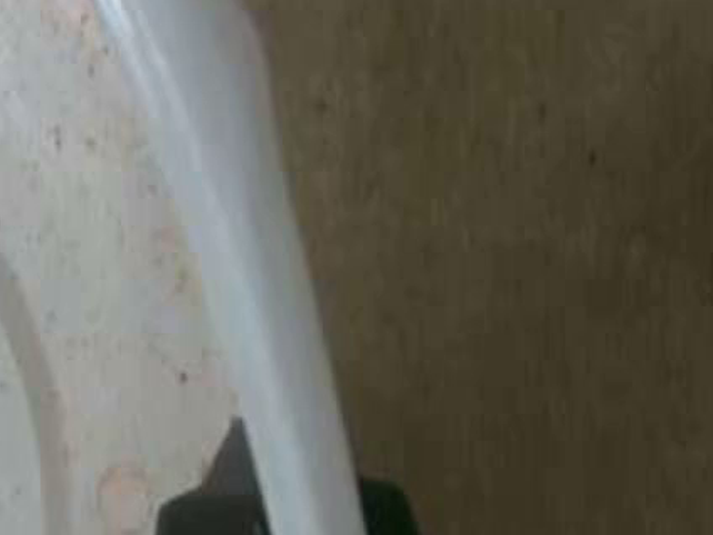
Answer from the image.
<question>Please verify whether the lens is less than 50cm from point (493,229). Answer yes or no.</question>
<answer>No</answer>
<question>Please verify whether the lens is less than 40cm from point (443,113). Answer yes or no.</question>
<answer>No</answer>
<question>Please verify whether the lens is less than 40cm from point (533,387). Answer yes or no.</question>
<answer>No</answer>
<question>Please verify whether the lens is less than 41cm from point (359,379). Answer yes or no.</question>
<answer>No</answer>
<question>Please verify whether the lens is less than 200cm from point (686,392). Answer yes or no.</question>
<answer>Yes</answer>
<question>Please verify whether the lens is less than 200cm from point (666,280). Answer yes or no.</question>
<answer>Yes</answer>
